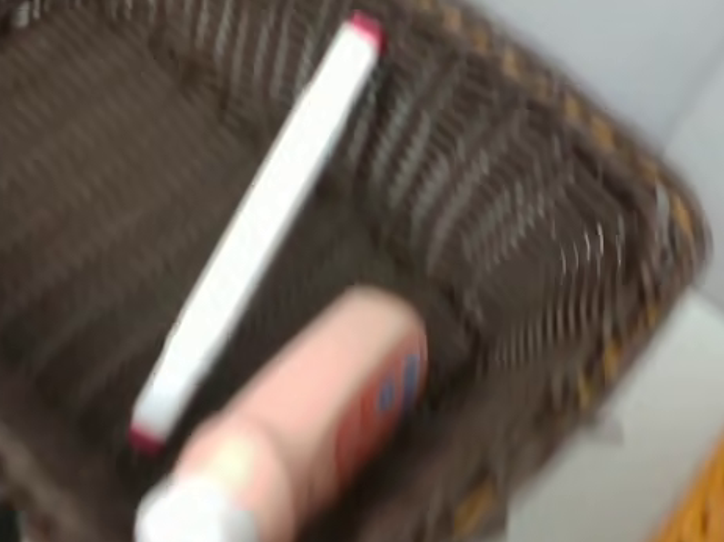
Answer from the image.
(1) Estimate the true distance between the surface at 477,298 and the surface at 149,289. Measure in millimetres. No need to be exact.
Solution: Approximately 141 millimeters
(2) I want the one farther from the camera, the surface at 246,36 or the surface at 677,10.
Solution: The surface at 246,36
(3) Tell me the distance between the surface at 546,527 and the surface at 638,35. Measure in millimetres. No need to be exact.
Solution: Approximately 191 millimeters
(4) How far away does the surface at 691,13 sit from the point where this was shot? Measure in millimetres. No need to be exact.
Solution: Approximately 350 millimeters
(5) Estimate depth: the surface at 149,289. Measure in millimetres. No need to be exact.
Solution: Approximately 404 millimeters
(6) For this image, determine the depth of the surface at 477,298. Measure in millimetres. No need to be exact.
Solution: Approximately 405 millimeters
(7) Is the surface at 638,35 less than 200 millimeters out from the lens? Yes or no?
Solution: No
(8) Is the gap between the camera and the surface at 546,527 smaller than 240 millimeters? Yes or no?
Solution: No
